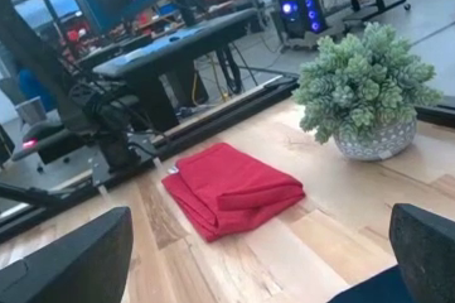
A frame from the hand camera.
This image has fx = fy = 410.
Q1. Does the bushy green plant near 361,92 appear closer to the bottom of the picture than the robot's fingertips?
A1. No

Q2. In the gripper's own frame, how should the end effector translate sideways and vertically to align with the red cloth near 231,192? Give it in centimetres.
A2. Left by 0.2 cm and down by 15.5 cm

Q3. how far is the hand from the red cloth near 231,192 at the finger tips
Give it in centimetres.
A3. About 36.0 cm

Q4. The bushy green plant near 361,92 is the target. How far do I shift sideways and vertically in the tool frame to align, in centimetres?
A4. Right by 12.4 cm and down by 3.3 cm

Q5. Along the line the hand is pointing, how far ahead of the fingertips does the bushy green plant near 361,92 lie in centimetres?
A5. About 30.0 cm

